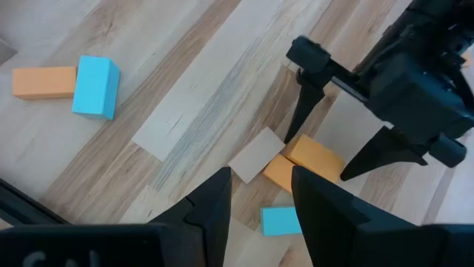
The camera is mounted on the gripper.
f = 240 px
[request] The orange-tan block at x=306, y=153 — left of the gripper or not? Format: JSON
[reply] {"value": false}
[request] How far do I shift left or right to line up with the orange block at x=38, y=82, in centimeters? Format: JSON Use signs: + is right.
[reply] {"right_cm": -22.1}
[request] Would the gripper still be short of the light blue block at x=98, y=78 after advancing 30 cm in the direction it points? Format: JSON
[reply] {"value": false}
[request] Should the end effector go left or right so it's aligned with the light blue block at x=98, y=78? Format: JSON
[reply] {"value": "left"}
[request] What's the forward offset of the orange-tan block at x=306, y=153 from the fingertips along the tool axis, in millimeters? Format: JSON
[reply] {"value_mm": 153}
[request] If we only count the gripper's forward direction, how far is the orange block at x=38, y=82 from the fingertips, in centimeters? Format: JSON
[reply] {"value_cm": 15.6}
